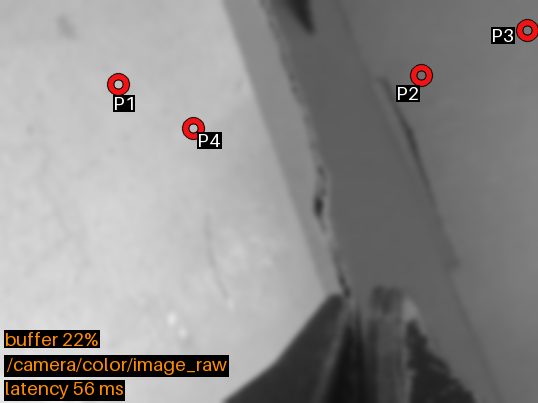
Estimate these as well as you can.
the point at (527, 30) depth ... 26.7 cm
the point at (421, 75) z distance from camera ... 26.9 cm
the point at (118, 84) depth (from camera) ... 29.0 cm
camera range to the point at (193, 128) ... 28.0 cm
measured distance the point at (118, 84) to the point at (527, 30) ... 13.4 cm
